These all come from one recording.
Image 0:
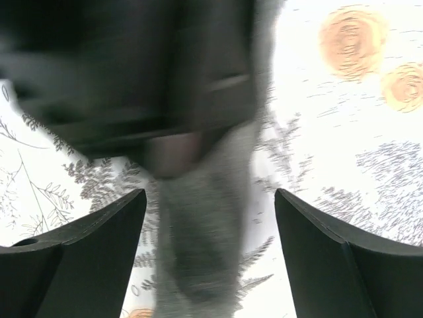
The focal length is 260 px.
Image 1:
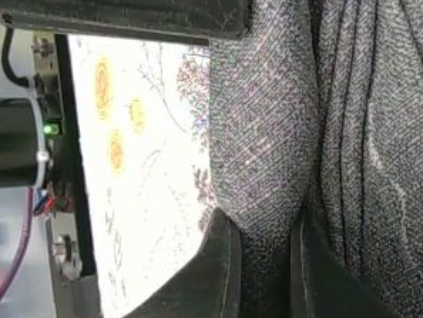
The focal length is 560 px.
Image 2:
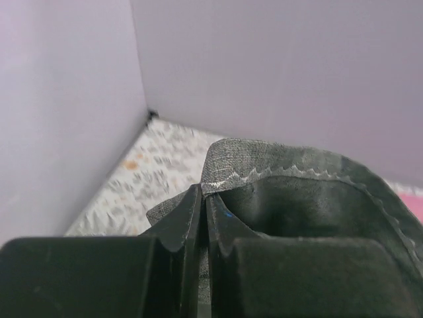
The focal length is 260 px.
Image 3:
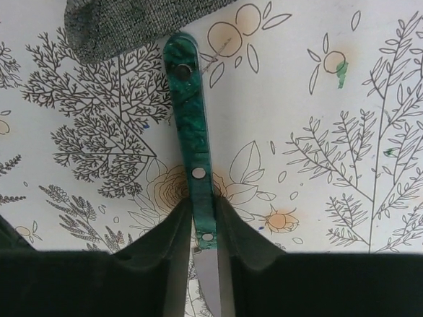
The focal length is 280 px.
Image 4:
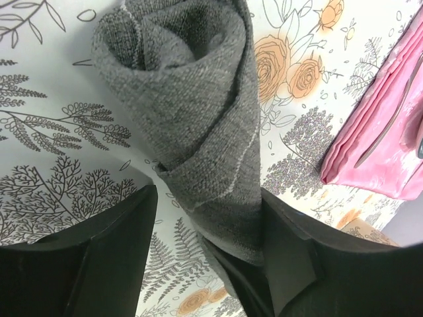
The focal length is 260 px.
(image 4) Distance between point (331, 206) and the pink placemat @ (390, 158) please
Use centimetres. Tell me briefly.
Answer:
approx 12 cm
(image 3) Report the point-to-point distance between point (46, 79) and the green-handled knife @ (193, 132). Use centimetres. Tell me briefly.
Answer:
6 cm or so.
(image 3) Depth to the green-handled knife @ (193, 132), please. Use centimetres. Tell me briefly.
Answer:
Estimated at 12 cm.
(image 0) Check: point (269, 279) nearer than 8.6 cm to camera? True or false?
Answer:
False
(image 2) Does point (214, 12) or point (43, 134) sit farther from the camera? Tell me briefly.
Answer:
Point (214, 12), by depth.
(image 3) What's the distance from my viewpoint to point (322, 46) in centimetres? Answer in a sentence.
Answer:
It's 10 cm away.
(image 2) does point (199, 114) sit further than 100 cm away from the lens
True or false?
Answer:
False
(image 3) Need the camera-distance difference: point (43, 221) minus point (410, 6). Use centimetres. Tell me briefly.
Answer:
by 6 cm
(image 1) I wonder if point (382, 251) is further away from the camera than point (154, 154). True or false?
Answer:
False
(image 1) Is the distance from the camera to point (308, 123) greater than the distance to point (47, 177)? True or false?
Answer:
False
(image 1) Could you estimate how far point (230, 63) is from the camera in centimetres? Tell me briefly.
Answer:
Roughly 13 cm from the viewpoint.
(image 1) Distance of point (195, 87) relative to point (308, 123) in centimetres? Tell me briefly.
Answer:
Roughly 10 cm.
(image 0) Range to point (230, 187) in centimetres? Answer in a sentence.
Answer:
I'd say 17 cm.
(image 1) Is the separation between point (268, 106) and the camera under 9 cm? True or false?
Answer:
False
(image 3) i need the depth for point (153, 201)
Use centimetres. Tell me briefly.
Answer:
About 15 cm from the camera.
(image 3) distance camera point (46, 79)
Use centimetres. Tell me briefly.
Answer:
About 11 cm from the camera.
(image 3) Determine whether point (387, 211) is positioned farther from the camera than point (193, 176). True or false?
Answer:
True
